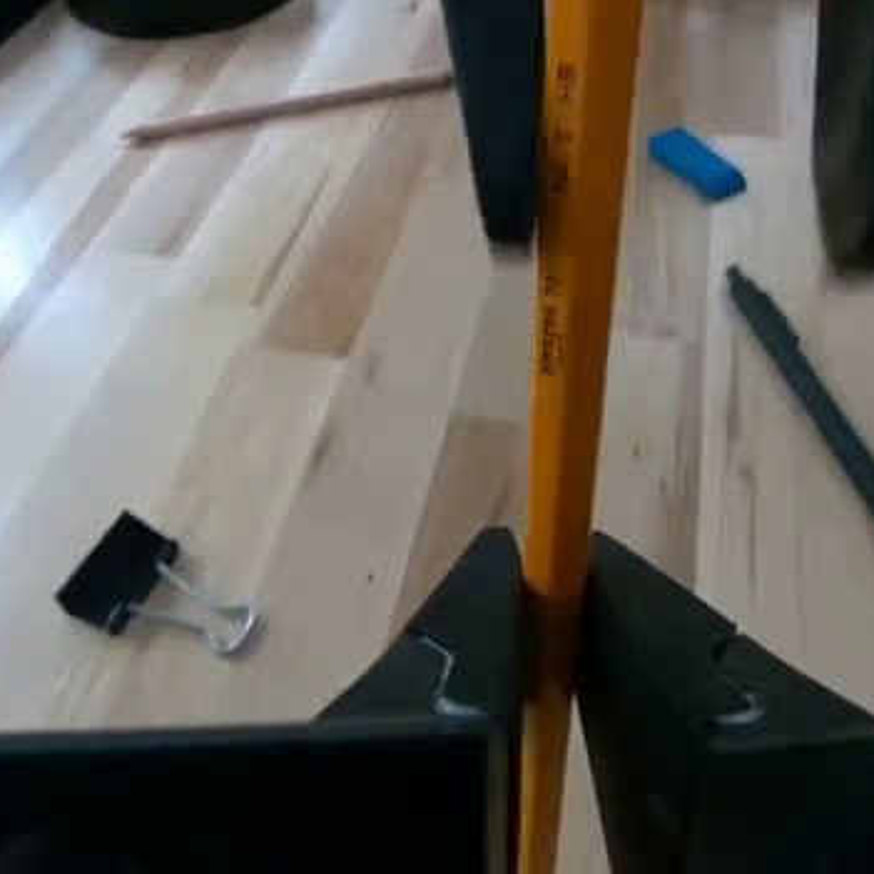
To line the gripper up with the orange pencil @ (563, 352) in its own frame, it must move 4 centimetres up.
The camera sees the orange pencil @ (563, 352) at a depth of 8 centimetres.
